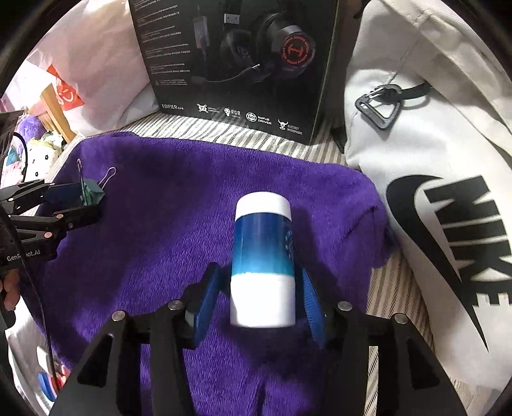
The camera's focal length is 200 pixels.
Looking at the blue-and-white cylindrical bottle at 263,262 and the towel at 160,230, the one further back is the towel.
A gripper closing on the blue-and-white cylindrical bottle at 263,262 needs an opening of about 1.3 inches.
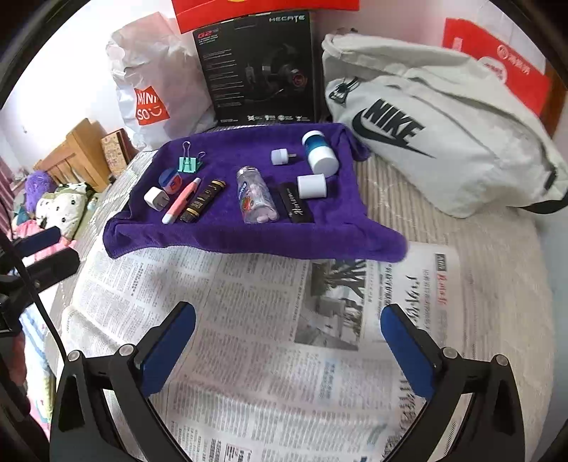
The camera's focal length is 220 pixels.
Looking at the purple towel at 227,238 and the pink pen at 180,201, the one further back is the pink pen.
